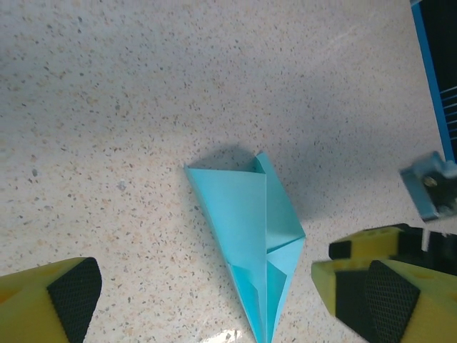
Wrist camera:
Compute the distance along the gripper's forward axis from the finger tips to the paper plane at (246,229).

Approx. 13.7 cm.

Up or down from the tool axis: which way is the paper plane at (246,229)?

Down.

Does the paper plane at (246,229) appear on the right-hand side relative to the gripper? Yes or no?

Yes

